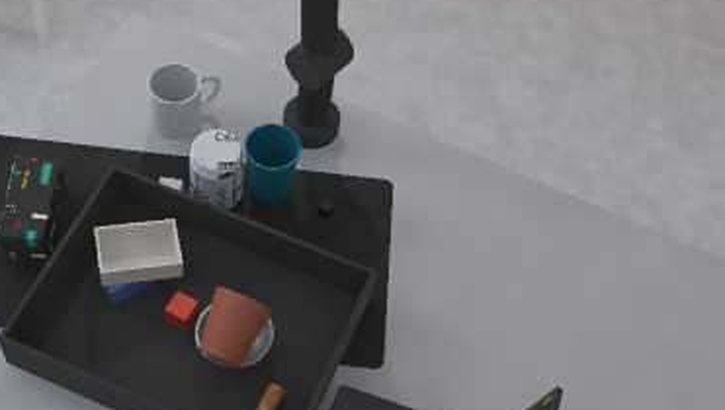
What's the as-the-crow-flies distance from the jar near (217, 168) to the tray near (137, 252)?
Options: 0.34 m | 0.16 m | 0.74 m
0.16 m
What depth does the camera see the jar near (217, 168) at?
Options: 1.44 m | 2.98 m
1.44 m
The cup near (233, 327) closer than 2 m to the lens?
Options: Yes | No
Yes
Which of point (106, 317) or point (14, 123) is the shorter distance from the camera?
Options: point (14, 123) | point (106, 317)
point (106, 317)
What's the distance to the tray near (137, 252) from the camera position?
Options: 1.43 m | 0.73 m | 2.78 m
1.43 m
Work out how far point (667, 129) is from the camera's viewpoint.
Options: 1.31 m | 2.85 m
2.85 m
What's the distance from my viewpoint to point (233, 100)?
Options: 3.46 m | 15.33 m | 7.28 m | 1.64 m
1.64 m
